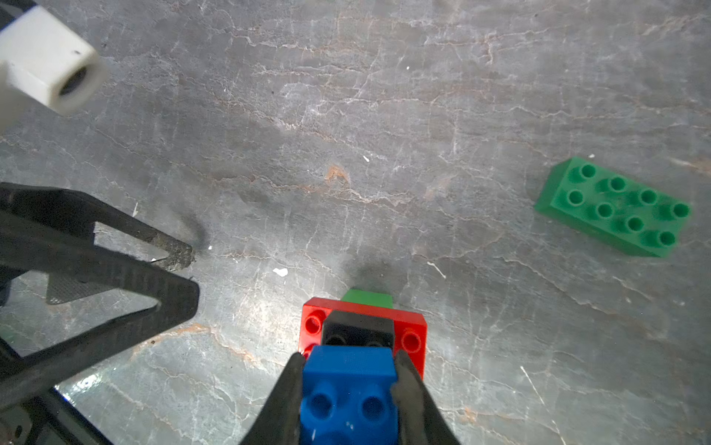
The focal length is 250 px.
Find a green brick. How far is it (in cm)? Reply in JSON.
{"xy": [369, 297], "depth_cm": 16.4}
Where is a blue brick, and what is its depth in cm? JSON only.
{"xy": [349, 411], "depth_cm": 7.6}
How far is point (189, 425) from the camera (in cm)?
19.6
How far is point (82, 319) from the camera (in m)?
0.220
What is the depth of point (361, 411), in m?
0.076
